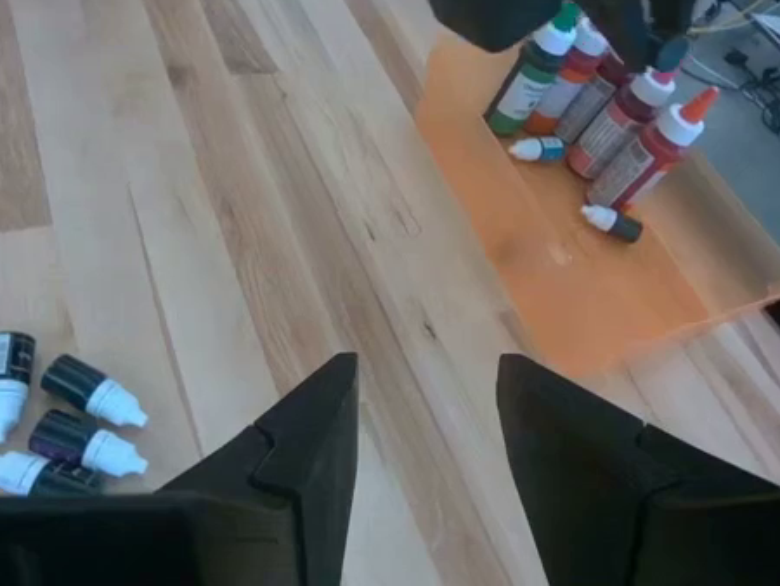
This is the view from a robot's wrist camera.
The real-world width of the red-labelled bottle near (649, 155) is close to 0.03 meters.
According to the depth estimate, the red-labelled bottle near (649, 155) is 0.40 meters from the camera.
